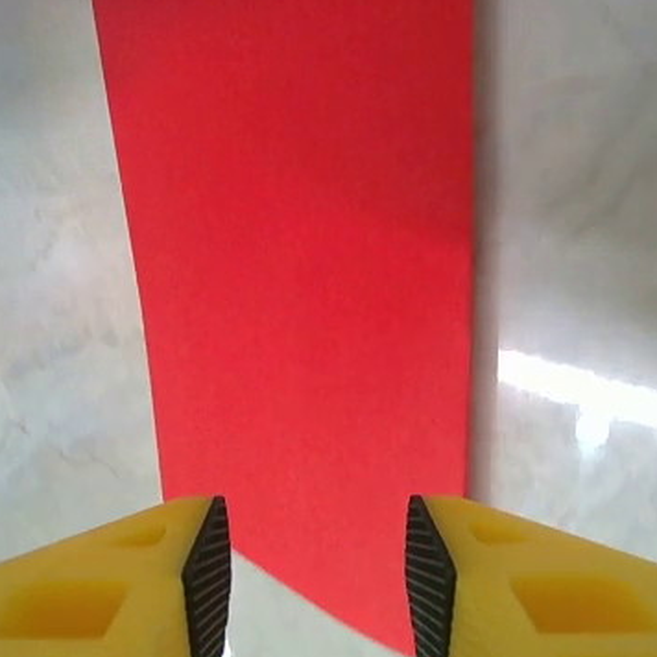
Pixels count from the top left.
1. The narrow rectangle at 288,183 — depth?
14.5 centimeters.
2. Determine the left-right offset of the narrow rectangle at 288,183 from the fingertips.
0.5 centimeters left.
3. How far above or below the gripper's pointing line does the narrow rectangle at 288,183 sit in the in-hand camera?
2.2 centimeters up.
